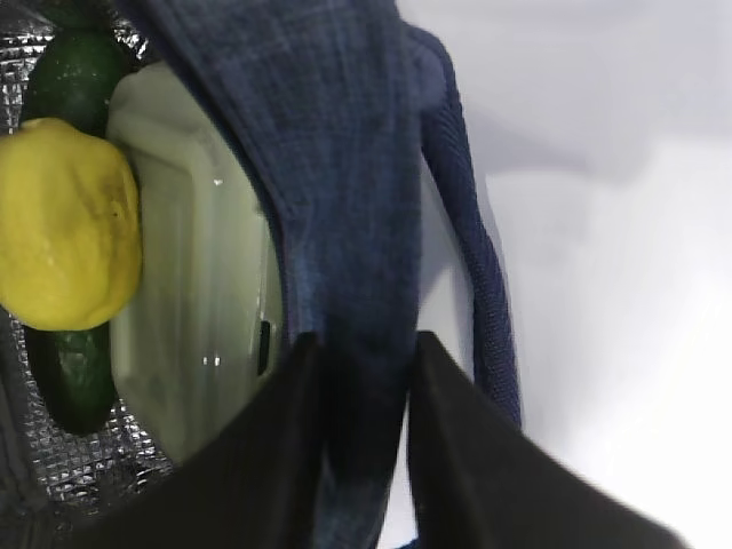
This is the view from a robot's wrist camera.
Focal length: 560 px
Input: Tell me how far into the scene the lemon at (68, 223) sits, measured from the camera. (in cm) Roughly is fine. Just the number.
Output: 18
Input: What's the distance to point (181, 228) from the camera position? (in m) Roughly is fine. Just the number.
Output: 0.18
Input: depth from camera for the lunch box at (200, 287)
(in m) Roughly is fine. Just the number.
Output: 0.17
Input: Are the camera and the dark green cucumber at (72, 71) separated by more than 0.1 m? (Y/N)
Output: Y.
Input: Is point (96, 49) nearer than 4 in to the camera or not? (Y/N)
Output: N.
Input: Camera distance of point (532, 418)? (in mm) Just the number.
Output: 196
